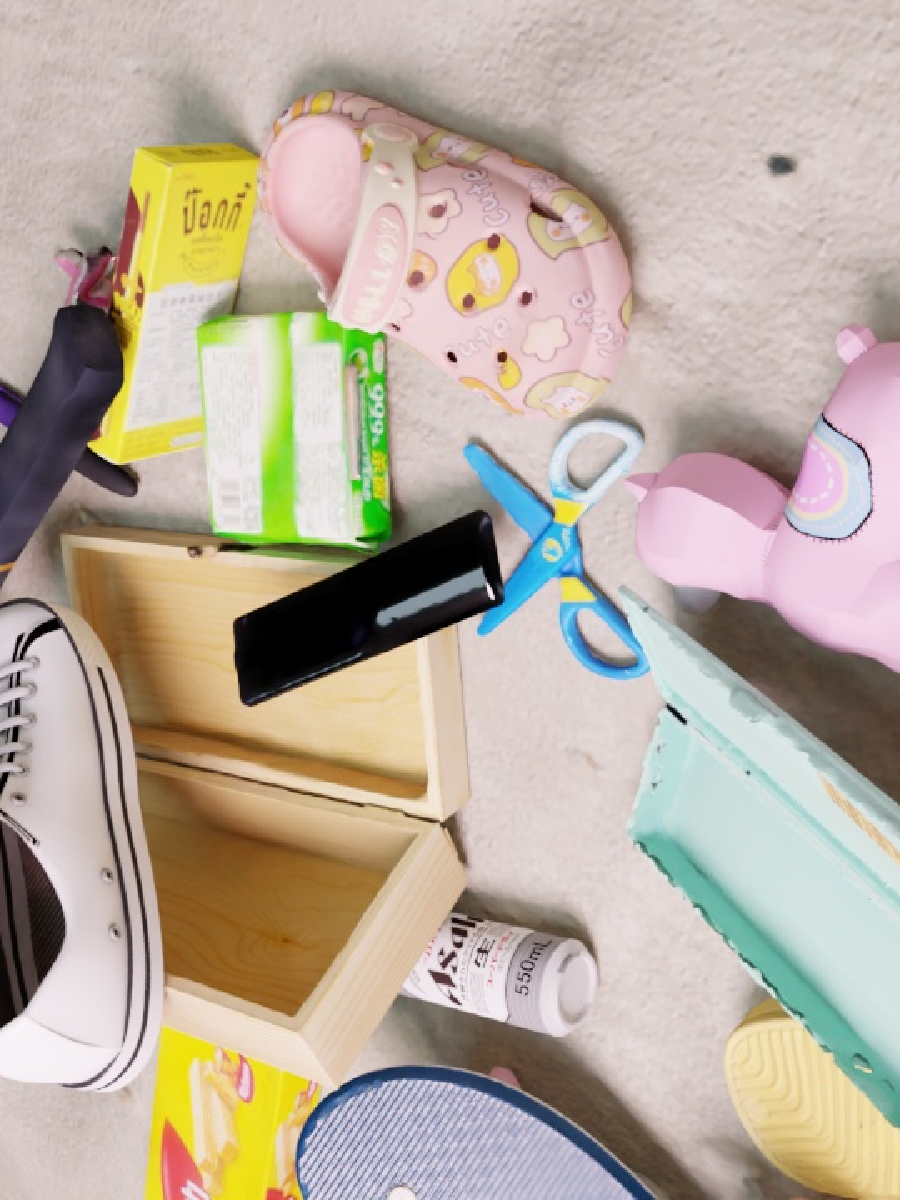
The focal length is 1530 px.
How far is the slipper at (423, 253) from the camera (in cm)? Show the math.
Edge pixels: (261, 156), (626, 344)
Real size across the line of sight ≈ 16.6 cm
Size in the image = sqrt((626 - 261)^2 + (344 - 156)^2) = 411 px
Distance = focal length * real size / size in the image = 1530 * 16.6 / 411 = 61.8 cm
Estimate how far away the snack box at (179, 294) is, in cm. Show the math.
Edge pixels: (201, 144), (141, 460)
Real size across the line of sight ≈ 15.2 cm
Size in the image = sqrt((201 - 141)^2 + (460 - 144)^2) = 322 px
Distance = focal length * real size / size in the image = 1530 * 15.2 / 322 = 72.2 cm
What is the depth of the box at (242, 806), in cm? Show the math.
Edge pixels: (214, 540), (335, 1087)
Real size across the line of sight ≈ 28.1 cm
Size in the image = sqrt((335 - 214)^2 + (1087 - 540)^2) = 560 px
Distance = focal length * real size / size in the image = 1530 * 28.1 / 560 = 76.8 cm
